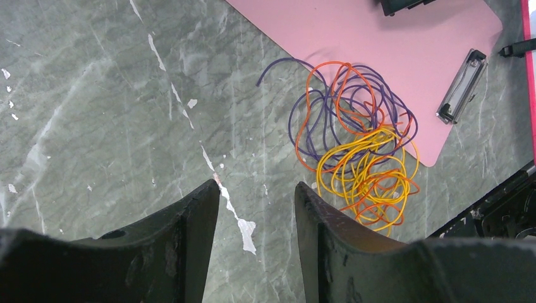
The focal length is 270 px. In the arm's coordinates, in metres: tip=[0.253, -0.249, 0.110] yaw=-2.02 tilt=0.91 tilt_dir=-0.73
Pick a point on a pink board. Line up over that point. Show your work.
Pink board: at (414, 44)
Where the gripper would land: (221, 169)
Offset right in the picture ≈ 0.213 m
Offset up in the picture ≈ 0.138 m
Picture right, in the arm's axes = (cos(yaw), sin(yaw)) = (cos(-2.02), sin(-2.02)) = (-0.434, -0.901)
Picture up, in the arm's axes = (-sin(yaw), cos(yaw)) = (0.901, -0.434)
Move = offset right × picture right + offset up × picture up = 0.213 × (-0.434, -0.901) + 0.138 × (0.901, -0.434) = (0.032, -0.252) m
Target = tip + move = (0.253, -0.249) + (0.032, -0.252) = (0.285, -0.501) m
Length of the move = √(0.032² + (-0.252)²) = 0.254 m
Lined up before the move (within 0.02 m)? 0.254 ≥ 0.02, so no
